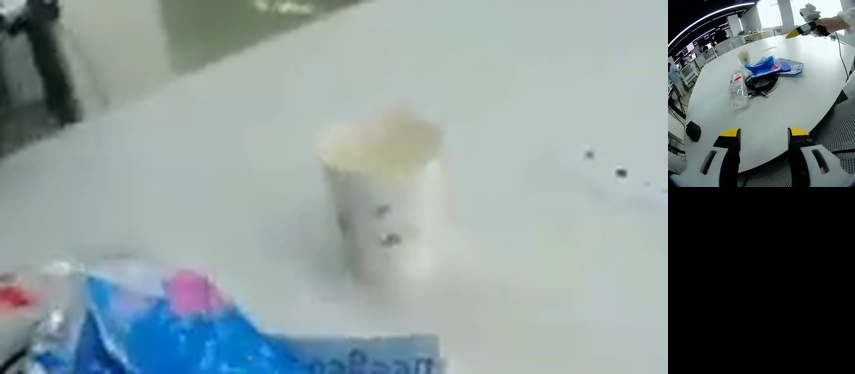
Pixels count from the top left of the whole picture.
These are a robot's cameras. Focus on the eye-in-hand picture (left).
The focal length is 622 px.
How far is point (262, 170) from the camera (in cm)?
49.0
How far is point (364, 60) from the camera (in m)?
0.682
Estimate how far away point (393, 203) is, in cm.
31.6
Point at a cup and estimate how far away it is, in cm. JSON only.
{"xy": [384, 188], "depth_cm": 31.0}
